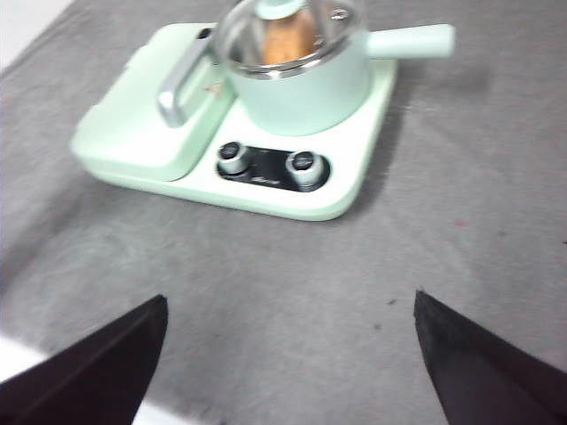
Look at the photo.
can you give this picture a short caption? mint green mini cooker on a grey surface
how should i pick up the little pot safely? hold it by its side handle and keep it level so the lid doesn't slide off.
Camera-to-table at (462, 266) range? 14.5 in
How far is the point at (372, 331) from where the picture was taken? 14.1 in
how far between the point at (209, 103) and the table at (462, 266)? 12.7 in
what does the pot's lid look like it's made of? it looks like clear glass with a shiny metal rim.
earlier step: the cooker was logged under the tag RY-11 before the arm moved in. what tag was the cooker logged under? RY-11
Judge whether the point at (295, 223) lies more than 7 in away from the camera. yes
